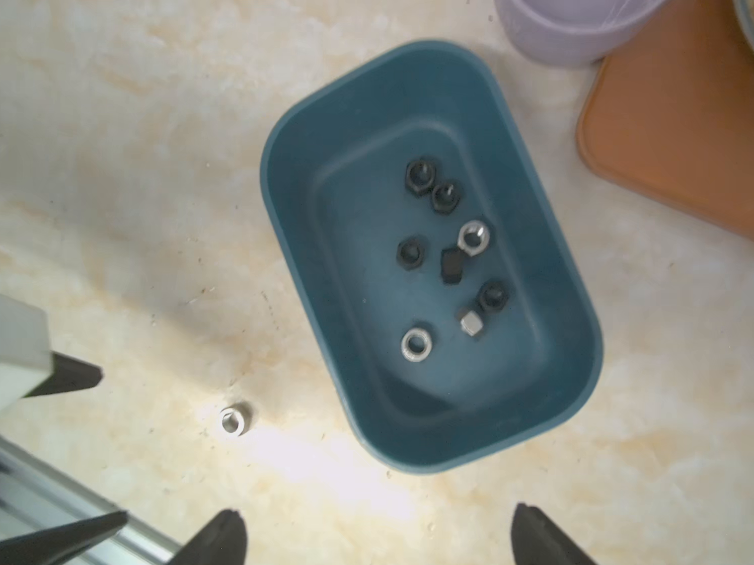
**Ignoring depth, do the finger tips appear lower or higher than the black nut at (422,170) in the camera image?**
lower

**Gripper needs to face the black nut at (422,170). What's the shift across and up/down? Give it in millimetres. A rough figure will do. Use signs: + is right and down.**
+31, -68

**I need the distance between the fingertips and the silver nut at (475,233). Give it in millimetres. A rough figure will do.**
221

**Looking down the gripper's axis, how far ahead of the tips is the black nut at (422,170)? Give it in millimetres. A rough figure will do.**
227

